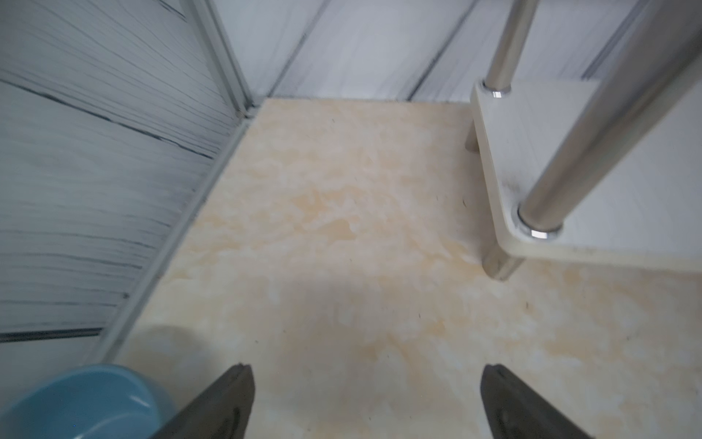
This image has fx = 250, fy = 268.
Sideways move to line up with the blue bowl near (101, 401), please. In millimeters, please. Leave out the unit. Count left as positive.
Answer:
+164
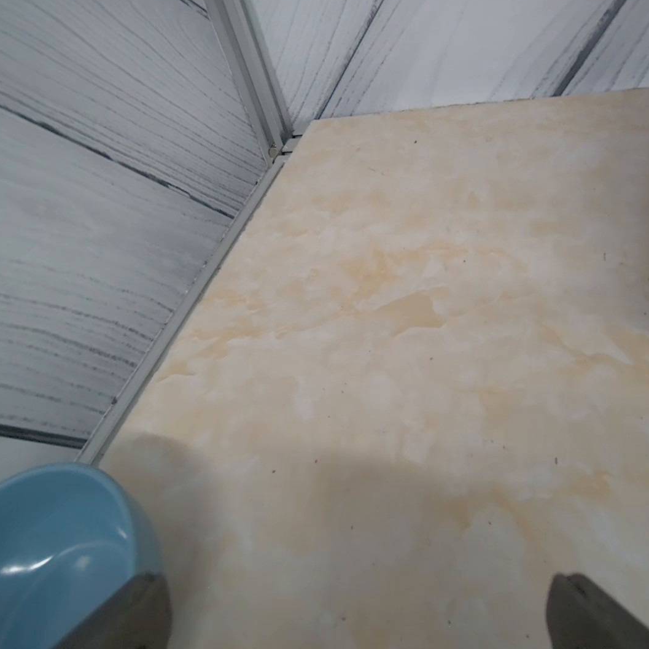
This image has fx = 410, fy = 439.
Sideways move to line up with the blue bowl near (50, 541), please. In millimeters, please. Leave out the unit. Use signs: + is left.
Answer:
+140
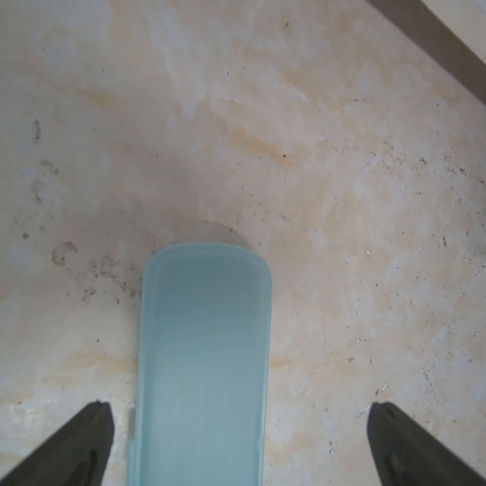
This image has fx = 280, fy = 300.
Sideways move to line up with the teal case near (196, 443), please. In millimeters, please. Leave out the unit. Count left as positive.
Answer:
+21
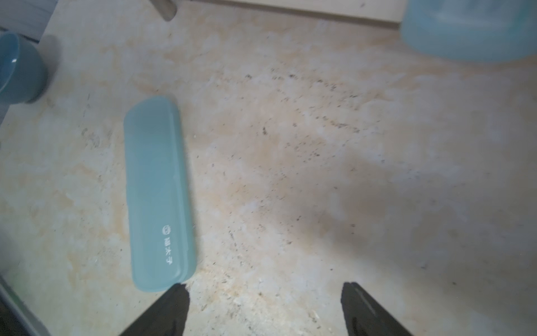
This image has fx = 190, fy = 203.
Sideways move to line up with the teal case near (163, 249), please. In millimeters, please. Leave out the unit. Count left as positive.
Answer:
+110
